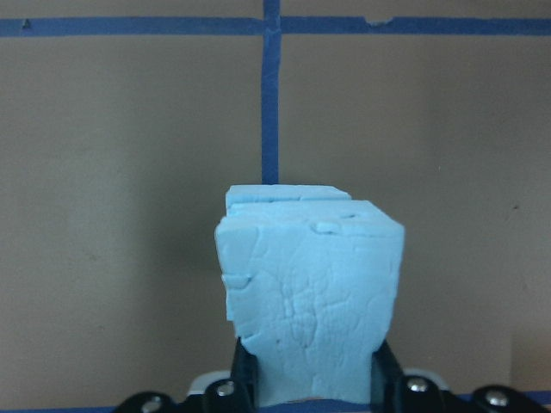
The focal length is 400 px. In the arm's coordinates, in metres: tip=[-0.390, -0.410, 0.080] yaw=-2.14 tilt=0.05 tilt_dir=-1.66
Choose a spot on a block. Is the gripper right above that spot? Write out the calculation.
Block: at (311, 267)
Where the gripper would land: (308, 351)
Gap right in the picture ~ -0.001 m
Gap up in the picture ~ 0.040 m
Picture right, in the arm's axes = (cos(yaw), sin(yaw)) = (cos(-2.14), sin(-2.14)) = (-0.539, -0.842)
Picture up, in the arm's axes = (-sin(yaw), cos(yaw)) = (0.842, -0.539)
Move = gap right * picture right + gap up * picture up = -0.001 * (-0.539, -0.842) + 0.040 * (0.842, -0.539) = (0.034, -0.021) m
Target = tip + move = (-0.390, -0.410) + (0.034, -0.021) = (-0.356, -0.431) m
Distance to move = sqrt(0.034**2 + (-0.021)**2) = 0.040 m
Lined up (within 0.02 m)? 0.040 >= 0.02, so no
